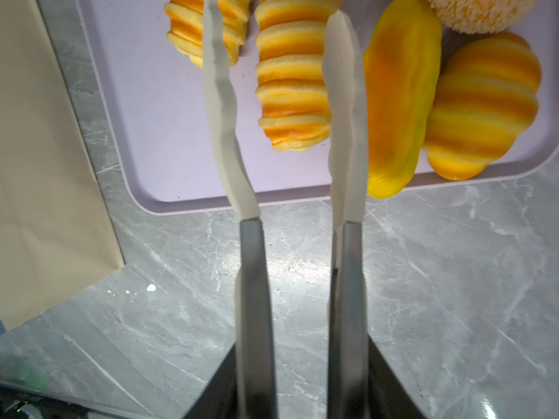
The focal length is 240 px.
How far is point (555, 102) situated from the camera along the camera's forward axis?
0.151 meters

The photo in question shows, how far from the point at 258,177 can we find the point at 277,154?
0.090 ft

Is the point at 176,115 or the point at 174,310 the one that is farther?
the point at 174,310

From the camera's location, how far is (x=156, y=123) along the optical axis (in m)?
0.243

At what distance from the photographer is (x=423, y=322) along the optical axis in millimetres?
221

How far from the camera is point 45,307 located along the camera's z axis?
0.765 ft

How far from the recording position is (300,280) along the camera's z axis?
24.5 centimetres

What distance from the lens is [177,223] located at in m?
0.268

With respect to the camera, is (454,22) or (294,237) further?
(294,237)

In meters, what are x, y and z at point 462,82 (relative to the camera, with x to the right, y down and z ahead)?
(0.114, -0.074, 0.134)

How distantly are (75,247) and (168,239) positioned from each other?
0.082 metres

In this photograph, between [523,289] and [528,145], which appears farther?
[523,289]

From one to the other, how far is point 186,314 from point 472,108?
33.0 cm

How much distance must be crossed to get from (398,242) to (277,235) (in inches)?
4.55

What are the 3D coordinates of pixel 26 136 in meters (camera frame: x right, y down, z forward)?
(-0.221, -0.061, 0.230)

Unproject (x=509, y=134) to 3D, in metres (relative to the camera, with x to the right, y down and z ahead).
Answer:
(0.145, -0.045, 0.133)

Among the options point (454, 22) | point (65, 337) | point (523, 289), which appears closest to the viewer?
point (454, 22)

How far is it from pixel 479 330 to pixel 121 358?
428 mm

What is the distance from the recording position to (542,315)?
0.623 ft

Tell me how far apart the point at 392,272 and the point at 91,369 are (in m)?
0.426

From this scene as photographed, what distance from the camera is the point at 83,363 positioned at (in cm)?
36.6

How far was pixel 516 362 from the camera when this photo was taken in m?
0.206

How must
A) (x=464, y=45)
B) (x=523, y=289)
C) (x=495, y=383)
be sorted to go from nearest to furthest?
(x=464, y=45) → (x=523, y=289) → (x=495, y=383)
